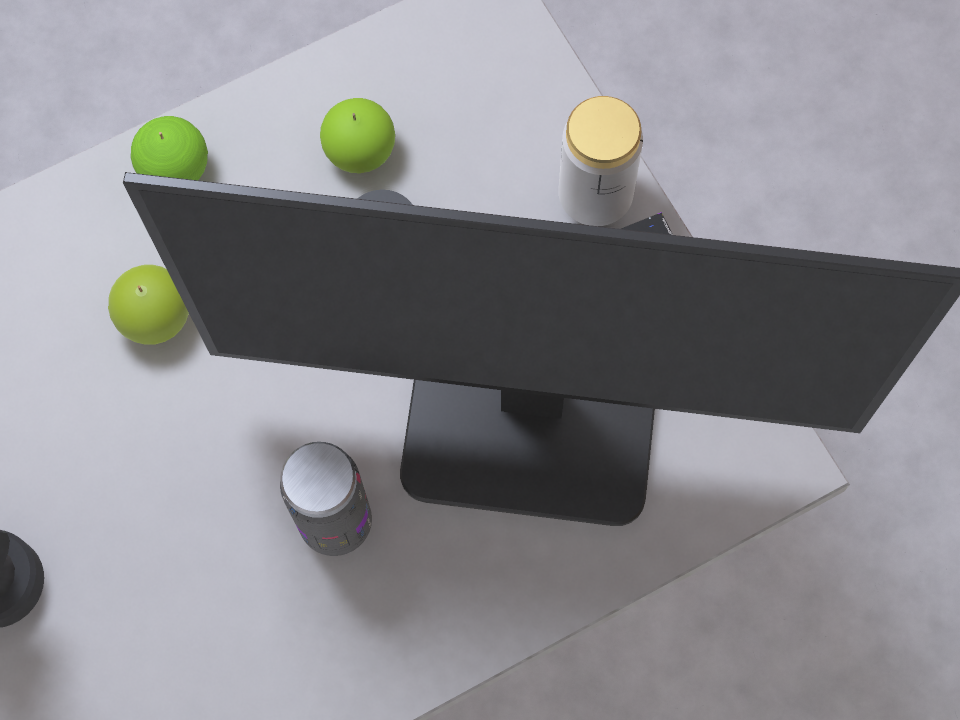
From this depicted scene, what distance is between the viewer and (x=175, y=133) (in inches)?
59.34

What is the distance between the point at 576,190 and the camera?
1.478 meters

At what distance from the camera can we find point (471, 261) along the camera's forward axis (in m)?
1.122

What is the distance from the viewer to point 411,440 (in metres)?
1.464

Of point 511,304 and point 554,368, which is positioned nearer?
point 511,304

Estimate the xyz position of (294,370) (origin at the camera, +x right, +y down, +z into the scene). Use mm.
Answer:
(-170, 10, 1498)

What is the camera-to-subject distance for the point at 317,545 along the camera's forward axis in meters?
1.403

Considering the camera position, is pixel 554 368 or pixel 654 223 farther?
pixel 654 223

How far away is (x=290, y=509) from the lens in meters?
1.320

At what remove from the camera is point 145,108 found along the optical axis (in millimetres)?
2404

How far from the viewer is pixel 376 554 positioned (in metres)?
1.440

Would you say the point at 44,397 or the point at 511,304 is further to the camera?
the point at 44,397

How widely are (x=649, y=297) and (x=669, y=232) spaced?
320 mm

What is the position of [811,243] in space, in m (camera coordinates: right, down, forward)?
(0.471, -0.166, 2.320)

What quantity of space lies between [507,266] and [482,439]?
0.368 m

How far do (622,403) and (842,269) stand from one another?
1.157 feet

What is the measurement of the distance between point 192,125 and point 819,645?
1.106 m
